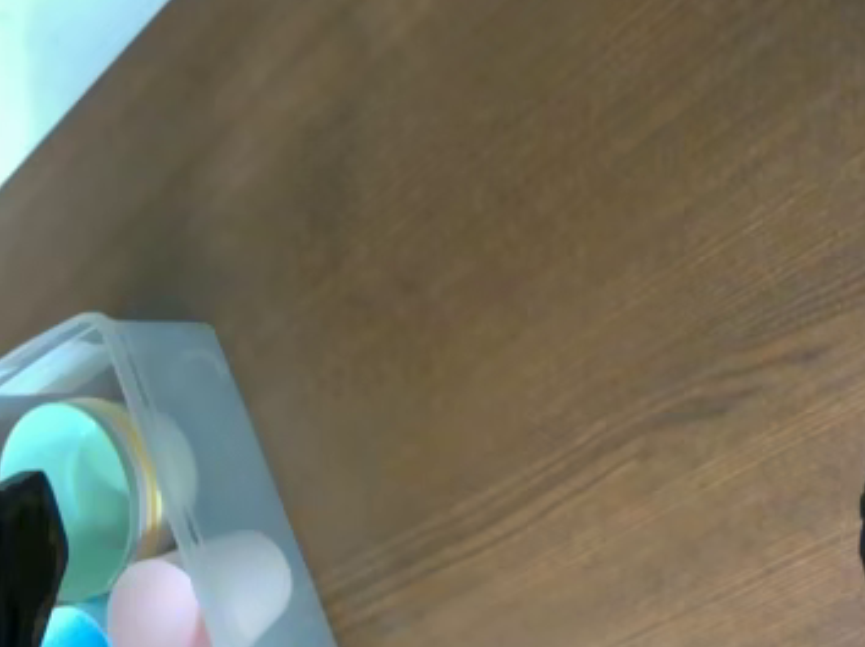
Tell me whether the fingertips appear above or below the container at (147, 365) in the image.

below

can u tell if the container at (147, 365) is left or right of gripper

left

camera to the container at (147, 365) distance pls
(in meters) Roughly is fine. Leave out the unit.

0.45

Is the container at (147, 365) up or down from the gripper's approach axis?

down

